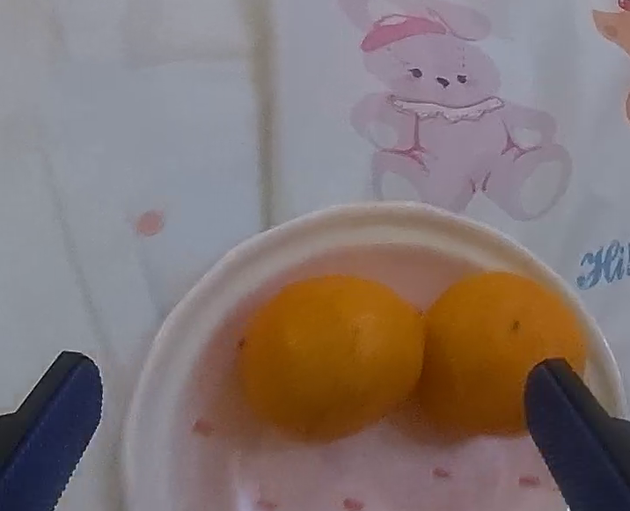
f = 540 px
point (334, 100) or point (374, 215) in front = point (374, 215)
point (604, 190) depth from viewpoint (m) = 0.25
measured depth of point (61, 316) (m) = 0.19
point (324, 491) z distance from camera (m) = 0.19
Euclidean point (334, 100)–point (152, 69) (m) = 0.09
lens-to-point (152, 69) distance (m) = 0.23
estimated depth of point (509, 289) (m) = 0.19
Distance (point (374, 215), point (604, 190)) (m) = 0.13
